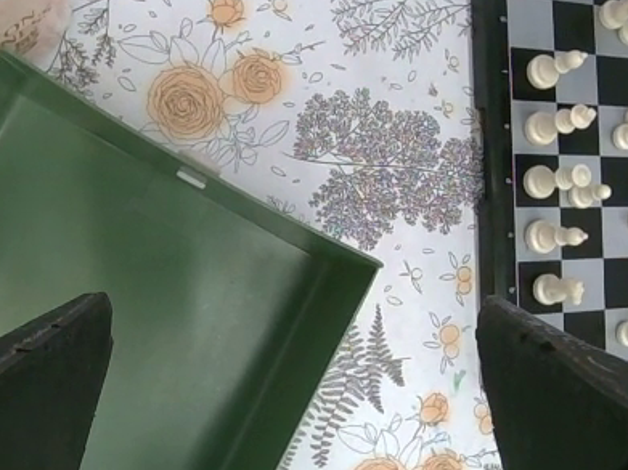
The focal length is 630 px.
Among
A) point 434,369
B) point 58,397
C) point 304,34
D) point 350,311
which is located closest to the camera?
point 58,397

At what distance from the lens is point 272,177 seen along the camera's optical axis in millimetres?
336

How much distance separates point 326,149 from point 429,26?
0.100 meters

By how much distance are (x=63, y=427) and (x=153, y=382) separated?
0.199m

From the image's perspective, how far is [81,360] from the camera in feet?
0.420

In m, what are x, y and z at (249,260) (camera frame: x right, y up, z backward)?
(-0.034, -0.013, -0.329)

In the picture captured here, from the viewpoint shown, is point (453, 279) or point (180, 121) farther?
point (453, 279)

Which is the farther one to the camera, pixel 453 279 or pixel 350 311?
pixel 453 279

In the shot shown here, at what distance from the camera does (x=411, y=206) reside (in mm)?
363

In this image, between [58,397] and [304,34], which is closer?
[58,397]

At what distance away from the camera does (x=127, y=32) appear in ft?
1.024

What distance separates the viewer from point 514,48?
0.369m

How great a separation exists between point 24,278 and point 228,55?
0.152 m

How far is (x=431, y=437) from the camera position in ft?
1.195

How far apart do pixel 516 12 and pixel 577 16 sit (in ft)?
0.148

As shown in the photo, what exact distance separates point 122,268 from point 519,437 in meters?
0.231

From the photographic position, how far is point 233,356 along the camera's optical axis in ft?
1.070

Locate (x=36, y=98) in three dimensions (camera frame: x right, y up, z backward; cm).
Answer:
(-13.1, 6.4, -29.0)

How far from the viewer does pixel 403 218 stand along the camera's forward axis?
361mm

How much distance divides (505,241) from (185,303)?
185 millimetres

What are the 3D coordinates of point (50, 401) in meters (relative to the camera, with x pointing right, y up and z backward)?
(-0.048, -0.030, -0.112)

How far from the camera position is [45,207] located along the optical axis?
29.6cm

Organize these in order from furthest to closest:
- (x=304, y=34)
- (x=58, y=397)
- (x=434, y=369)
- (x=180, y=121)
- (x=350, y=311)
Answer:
(x=434, y=369)
(x=304, y=34)
(x=180, y=121)
(x=350, y=311)
(x=58, y=397)
